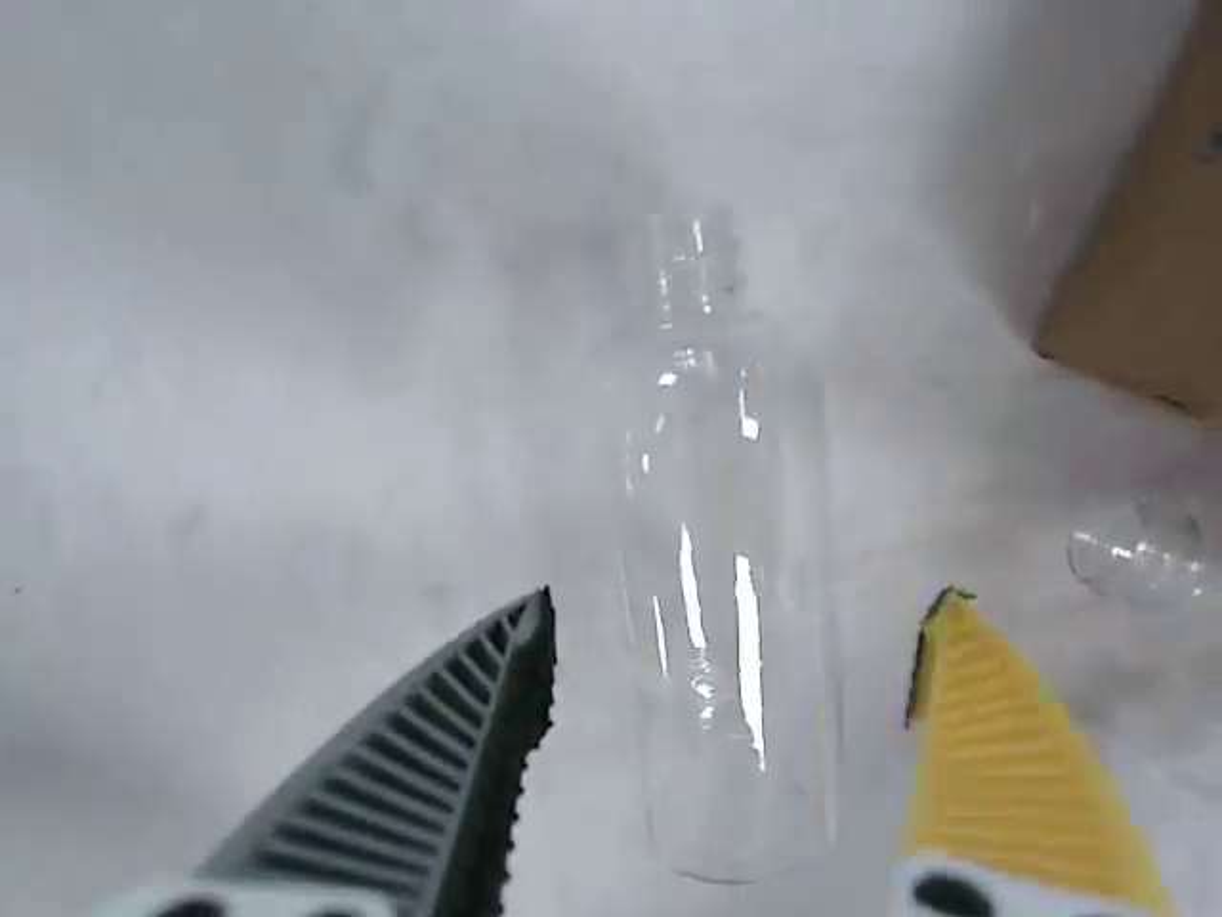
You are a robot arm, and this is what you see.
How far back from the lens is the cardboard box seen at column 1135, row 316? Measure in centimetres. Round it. 14 centimetres.
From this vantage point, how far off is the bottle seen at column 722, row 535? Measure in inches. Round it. 7 inches.
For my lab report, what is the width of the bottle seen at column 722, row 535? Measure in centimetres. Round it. 4 centimetres.
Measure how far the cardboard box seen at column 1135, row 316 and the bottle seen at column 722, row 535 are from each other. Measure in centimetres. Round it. 8 centimetres.
